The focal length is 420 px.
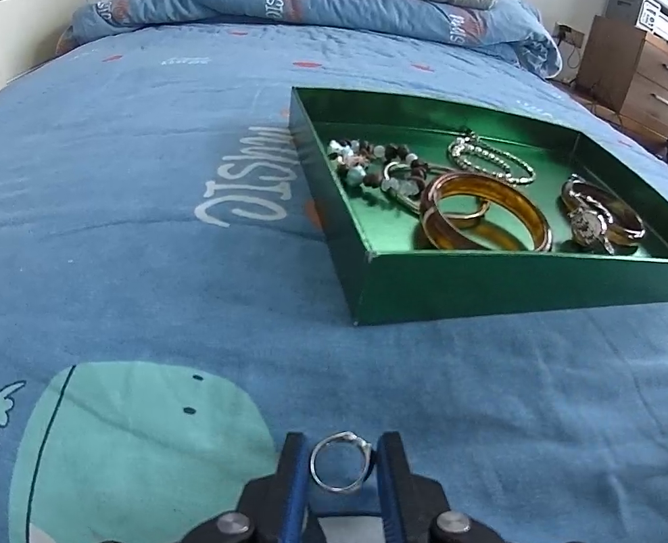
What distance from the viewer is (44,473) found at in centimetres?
10.1

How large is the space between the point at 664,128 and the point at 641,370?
1969 mm

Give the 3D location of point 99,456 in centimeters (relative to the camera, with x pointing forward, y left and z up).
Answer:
(11.0, 7.8, -5.7)

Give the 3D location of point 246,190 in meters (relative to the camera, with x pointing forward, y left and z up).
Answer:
(0.229, 0.049, 0.047)

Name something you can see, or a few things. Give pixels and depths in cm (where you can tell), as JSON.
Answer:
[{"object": "bed", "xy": [80, 231], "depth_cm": 19.3}, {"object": "small silver ring", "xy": [341, 469]}]

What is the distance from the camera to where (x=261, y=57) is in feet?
1.886

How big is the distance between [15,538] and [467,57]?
1.213 metres

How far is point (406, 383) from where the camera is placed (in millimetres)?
145

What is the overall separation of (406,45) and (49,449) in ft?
3.455

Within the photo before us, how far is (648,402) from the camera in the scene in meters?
0.144

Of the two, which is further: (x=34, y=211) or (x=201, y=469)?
(x=34, y=211)

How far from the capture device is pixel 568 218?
0.262 m

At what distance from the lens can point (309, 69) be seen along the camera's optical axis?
1.700 feet

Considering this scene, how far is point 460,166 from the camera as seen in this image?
0.953ft

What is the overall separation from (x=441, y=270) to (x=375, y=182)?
100mm

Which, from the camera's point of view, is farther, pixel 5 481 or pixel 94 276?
pixel 94 276

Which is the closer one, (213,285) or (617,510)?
(617,510)

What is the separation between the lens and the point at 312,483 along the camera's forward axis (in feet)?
0.375
